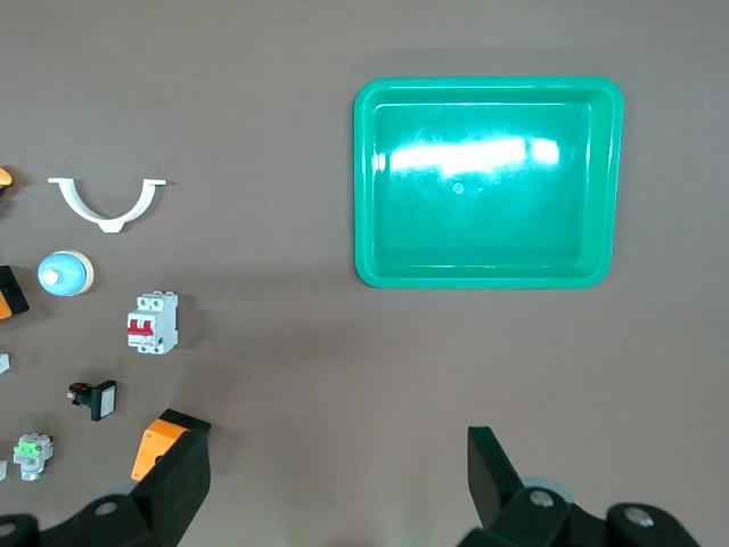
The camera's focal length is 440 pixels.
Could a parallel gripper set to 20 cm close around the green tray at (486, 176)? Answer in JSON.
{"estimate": false}

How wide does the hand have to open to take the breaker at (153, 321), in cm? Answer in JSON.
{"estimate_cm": 6.2}

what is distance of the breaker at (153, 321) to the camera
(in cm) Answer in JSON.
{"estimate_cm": 56.2}

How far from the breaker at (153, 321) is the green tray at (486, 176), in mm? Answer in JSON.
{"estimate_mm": 472}

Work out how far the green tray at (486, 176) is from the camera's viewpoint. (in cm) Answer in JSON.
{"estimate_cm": 57.9}

